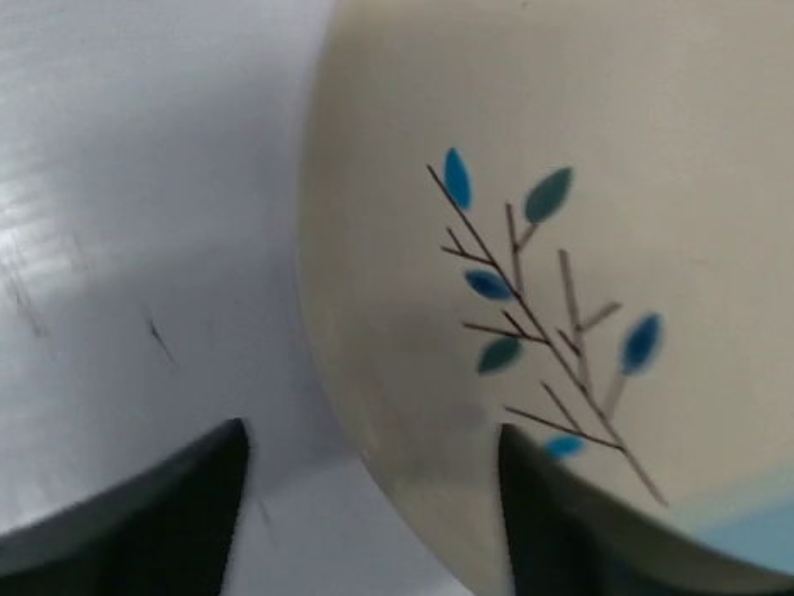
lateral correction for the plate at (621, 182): Right.
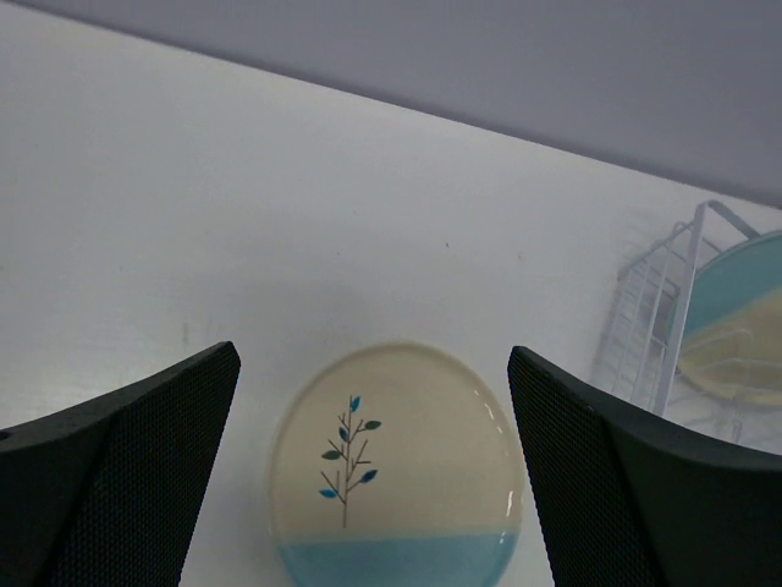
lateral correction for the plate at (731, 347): Right.
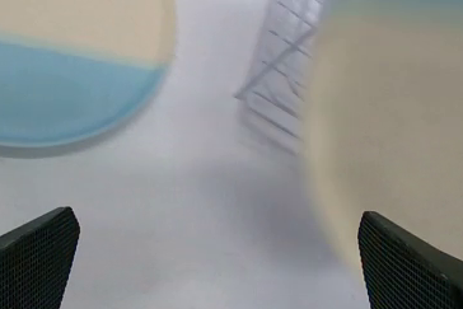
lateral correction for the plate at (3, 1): Left.
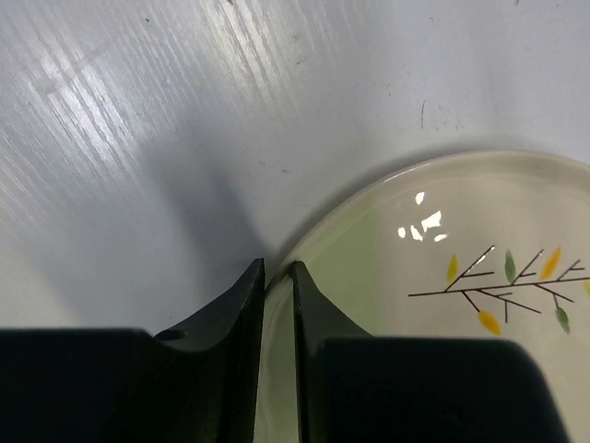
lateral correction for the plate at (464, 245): Right.
